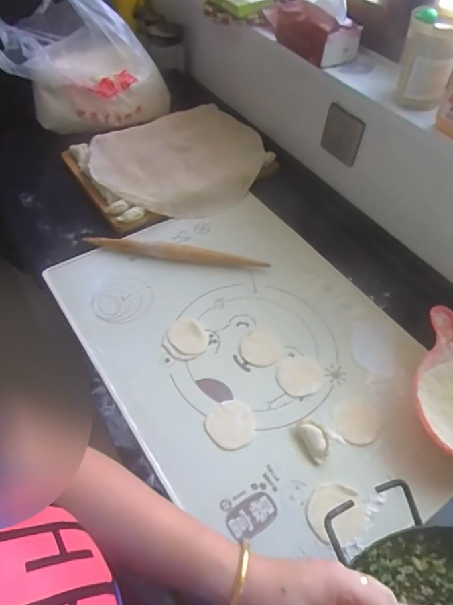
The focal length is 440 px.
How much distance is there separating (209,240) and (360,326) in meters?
0.320

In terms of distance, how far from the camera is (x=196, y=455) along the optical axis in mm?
572

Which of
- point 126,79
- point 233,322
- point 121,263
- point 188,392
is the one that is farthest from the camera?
point 126,79

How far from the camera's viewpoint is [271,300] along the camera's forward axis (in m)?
0.735

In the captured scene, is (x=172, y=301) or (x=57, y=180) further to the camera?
(x=57, y=180)

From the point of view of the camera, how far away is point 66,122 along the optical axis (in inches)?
37.46

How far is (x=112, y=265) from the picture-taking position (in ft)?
2.538

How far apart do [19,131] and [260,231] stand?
0.619m

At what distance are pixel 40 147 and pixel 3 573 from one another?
941 mm

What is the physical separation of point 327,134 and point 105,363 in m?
0.588

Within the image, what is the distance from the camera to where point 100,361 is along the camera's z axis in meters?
0.654

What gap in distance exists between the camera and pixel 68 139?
3.028 feet

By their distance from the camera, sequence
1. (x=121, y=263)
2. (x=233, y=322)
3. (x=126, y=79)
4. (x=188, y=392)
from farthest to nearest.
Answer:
(x=126, y=79) → (x=121, y=263) → (x=233, y=322) → (x=188, y=392)

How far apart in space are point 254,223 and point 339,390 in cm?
36.7

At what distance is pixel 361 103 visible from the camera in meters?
0.739

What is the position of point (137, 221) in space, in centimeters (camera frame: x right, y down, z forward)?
(-16.8, -15.4, 83.6)

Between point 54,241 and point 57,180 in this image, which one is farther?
point 57,180

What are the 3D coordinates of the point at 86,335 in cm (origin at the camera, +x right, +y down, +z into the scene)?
(-21.9, 5.2, 68.7)

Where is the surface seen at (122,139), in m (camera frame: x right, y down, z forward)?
(-0.208, -0.326, 0.882)

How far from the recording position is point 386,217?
83.4cm

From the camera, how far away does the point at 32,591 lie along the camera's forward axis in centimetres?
21.5

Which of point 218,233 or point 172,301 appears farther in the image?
point 218,233

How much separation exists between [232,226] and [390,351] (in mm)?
368
